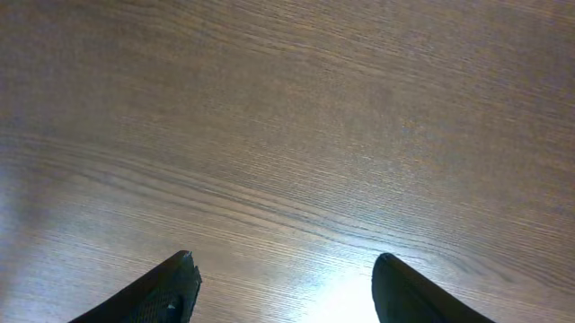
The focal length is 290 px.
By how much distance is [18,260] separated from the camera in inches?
11.69

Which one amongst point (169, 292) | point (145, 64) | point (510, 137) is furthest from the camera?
point (510, 137)

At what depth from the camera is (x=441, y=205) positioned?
30.9cm

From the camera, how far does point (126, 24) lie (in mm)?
280

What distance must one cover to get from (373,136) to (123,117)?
0.826ft

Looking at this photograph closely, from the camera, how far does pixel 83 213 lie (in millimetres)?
294

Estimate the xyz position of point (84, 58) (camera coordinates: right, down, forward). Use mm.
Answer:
(-196, -99, 281)

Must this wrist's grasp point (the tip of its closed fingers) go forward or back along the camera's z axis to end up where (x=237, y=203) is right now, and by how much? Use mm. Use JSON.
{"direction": "forward", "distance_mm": 205}

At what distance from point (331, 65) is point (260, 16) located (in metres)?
0.083

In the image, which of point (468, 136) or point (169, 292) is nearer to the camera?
point (169, 292)

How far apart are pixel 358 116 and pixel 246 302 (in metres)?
0.229

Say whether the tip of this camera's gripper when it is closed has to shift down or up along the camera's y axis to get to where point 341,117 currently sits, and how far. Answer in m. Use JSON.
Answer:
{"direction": "up", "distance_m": 0.079}

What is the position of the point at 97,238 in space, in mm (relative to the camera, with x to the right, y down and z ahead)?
(-193, 80, 298)

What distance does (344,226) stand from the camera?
12.07 inches

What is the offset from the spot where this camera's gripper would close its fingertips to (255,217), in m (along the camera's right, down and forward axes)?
(-0.030, 0.024, 0.207)

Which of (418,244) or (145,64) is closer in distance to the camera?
(145,64)

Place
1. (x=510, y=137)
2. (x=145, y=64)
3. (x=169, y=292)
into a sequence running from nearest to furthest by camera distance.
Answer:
(x=169, y=292), (x=145, y=64), (x=510, y=137)

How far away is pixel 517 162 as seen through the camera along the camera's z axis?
308mm

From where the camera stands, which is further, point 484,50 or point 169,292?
point 484,50

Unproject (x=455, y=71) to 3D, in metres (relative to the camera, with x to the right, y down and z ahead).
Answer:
(0.174, -0.091, 0.296)

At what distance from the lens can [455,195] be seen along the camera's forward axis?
1.012 feet

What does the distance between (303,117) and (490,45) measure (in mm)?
206

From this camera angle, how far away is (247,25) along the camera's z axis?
28.4 centimetres

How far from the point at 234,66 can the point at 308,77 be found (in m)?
0.074

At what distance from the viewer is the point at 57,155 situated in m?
0.288

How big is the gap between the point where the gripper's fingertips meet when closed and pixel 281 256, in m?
0.222

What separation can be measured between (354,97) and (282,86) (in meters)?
0.073
